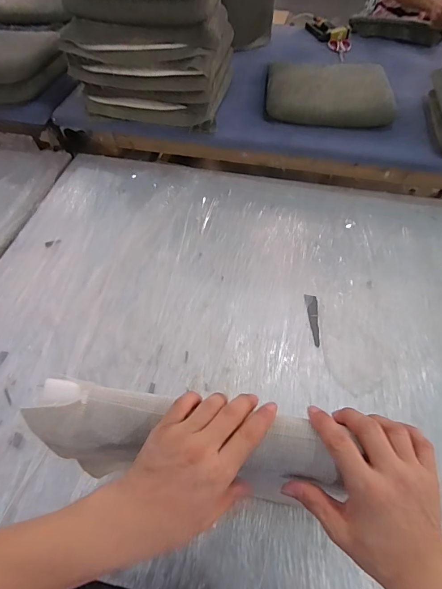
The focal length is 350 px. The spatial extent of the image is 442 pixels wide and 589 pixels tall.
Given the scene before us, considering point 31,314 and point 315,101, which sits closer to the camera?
point 31,314

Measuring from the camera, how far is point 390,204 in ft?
3.772

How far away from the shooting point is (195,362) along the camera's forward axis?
0.881 meters

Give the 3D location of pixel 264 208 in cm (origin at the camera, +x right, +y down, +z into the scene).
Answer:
(14.7, -29.0, 117.6)

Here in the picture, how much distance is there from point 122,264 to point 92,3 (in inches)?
28.14

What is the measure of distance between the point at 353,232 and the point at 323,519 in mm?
923

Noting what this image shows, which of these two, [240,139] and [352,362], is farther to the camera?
[240,139]

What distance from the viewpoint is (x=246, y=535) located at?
0.682 metres

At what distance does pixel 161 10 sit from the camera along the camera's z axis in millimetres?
962

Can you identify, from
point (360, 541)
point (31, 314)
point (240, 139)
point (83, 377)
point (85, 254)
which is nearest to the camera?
point (360, 541)

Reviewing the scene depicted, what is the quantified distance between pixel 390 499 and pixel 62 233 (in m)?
1.118

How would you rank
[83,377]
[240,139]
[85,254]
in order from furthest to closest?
[240,139] → [85,254] → [83,377]

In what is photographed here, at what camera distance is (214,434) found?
0.338 m

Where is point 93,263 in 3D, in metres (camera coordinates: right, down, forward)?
(-0.379, -0.092, 1.044)

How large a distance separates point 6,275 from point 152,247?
43.7cm

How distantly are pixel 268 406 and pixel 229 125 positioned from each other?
1.080m

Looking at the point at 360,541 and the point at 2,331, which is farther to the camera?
the point at 2,331

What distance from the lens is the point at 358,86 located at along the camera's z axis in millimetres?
1192

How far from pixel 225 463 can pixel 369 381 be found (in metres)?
0.623

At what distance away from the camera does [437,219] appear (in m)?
1.121

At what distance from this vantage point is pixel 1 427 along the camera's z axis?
0.791 m

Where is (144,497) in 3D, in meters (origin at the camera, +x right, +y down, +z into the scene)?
(-0.066, 0.174, 0.301)

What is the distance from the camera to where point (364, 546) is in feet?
1.013
